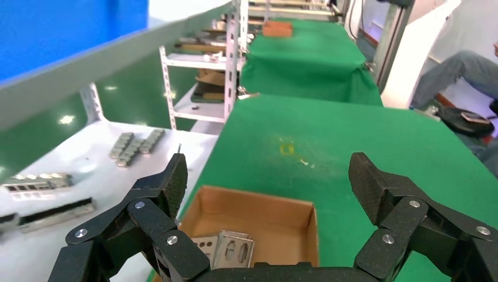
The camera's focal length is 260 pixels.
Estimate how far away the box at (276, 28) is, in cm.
159.6
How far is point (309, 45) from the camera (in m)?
1.43
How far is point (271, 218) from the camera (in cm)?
41.5
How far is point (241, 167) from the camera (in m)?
0.53
